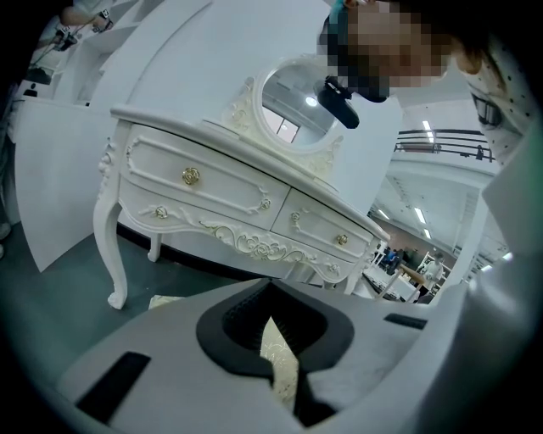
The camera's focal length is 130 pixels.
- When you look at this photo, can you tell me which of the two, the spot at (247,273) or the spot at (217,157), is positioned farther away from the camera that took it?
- the spot at (247,273)
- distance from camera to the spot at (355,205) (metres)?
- 0.857 metres
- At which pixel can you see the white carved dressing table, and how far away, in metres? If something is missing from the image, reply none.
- (237,186), 0.255 metres
